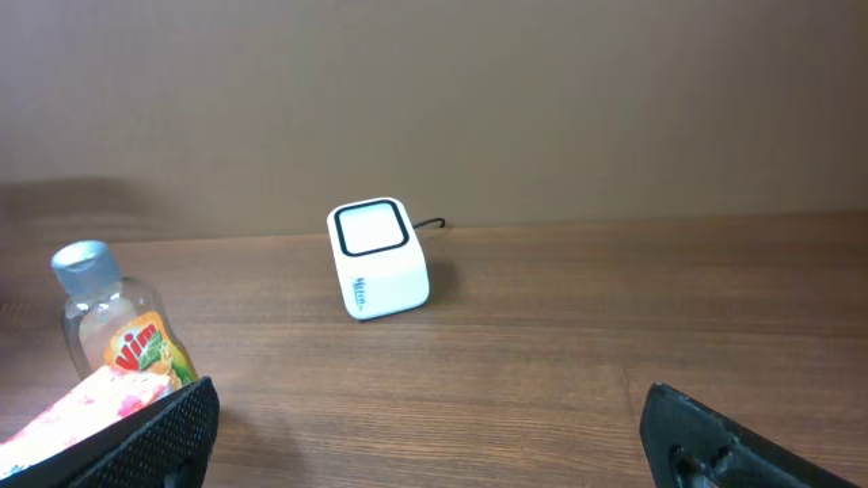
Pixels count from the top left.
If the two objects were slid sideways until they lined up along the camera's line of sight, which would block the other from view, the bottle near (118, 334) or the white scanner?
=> the bottle
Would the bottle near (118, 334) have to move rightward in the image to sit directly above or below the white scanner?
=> yes
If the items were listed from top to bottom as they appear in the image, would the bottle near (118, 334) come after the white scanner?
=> yes
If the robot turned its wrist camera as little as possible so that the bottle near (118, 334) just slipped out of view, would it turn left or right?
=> right
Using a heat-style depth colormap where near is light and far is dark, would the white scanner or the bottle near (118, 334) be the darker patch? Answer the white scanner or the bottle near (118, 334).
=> the white scanner
